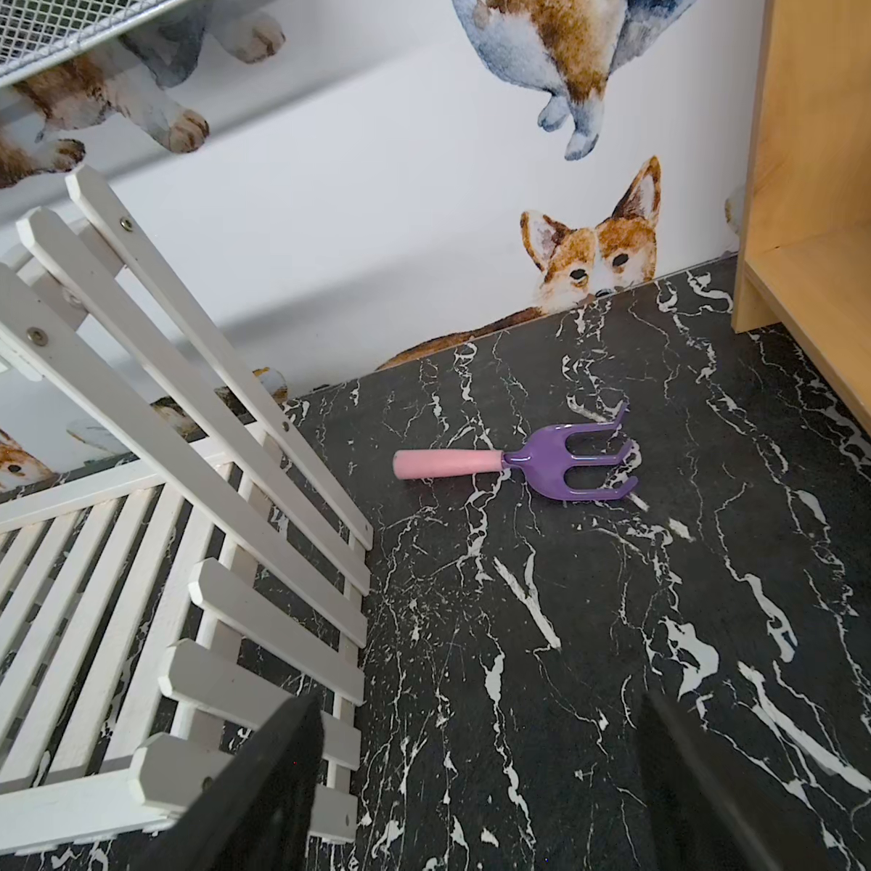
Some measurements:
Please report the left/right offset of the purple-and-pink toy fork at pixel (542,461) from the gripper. 5 centimetres right.
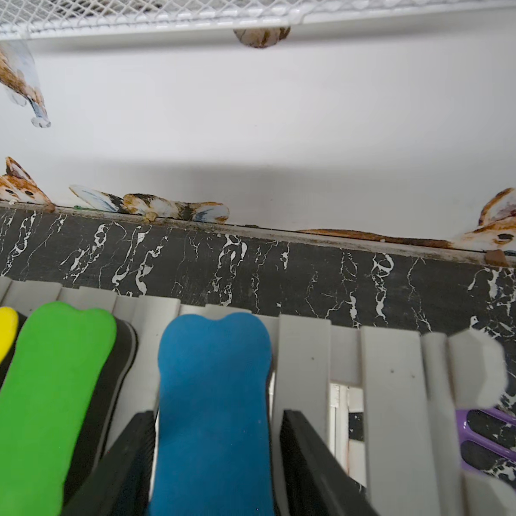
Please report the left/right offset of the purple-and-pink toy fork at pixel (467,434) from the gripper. 26 centimetres right.
